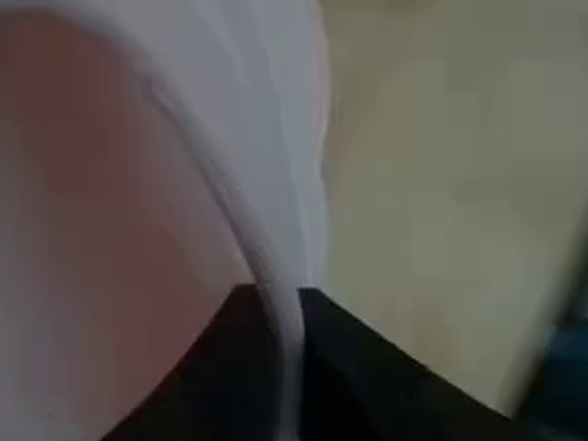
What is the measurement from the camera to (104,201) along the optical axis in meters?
0.147

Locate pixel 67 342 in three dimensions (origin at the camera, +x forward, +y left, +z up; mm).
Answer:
(150, 53, -28)

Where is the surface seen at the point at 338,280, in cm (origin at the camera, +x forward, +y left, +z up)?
(23.3, -1.4, -2.0)

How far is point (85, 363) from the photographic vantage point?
6.00 inches

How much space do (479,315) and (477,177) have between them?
5.9 cm

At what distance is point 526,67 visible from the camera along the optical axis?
10.79 inches

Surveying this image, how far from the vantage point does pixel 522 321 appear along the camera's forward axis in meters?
0.306

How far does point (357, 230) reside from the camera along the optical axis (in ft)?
0.767

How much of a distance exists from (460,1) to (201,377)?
0.682 feet

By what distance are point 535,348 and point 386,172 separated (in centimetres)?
13.3

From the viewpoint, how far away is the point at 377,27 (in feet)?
0.730

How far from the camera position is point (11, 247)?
0.142 meters

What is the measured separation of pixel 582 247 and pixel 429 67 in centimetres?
13.6

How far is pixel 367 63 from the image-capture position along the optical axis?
223 mm

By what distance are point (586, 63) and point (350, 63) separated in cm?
13.3

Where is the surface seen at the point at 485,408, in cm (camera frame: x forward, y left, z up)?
(6.9, -1.9, -1.9)

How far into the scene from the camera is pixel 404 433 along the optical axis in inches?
2.48
